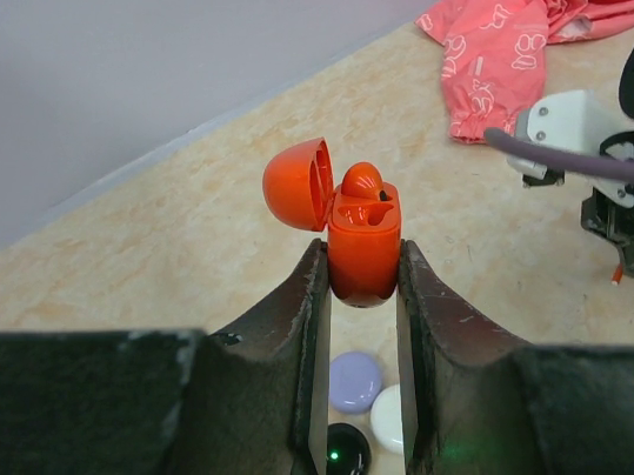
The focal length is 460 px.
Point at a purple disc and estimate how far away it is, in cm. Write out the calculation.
Location: (354, 369)
Edge pixels: (355, 352), (355, 413)
Size in the image = 413 - 352 = 61 px
True size ~ 4.6 cm
Depth = focal length * true size / size in the image = 460 * 4.6 / 61 = 34.7 cm
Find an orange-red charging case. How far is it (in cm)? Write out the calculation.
Location: (360, 211)
Edge pixels: (293, 147), (396, 281)
Size in the image = sqrt((396 - 293)**2 + (281 - 147)**2) = 169 px
True size ~ 4.7 cm
Depth = focal length * true size / size in the image = 460 * 4.7 / 169 = 12.8 cm
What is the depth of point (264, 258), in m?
0.500
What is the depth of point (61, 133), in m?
0.603
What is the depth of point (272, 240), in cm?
51.4
